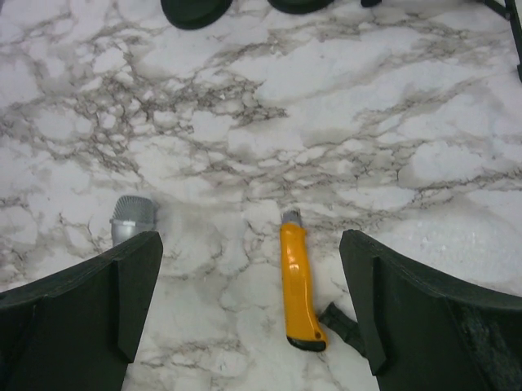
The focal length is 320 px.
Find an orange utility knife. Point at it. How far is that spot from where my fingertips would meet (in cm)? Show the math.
Where the fingertips would meet: pixel (250, 239), depth ≈ 14.9 cm
Orange utility knife: pixel (305, 334), depth ≈ 30.3 cm
Ahead = object depth - fingertip depth = 30.3 - 14.9 = 15.4 cm
Right of the fingertips ≈ 4.6 cm
Down from the fingertips ≈ 11.1 cm
Straight-line distance = sqrt(ahead^2 + right^2 + down^2) = sqrt(15.4^2 + 4.6^2 + 11.1^2) = 19.5 cm
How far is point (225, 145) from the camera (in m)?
0.39
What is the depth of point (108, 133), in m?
0.44
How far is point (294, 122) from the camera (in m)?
0.37
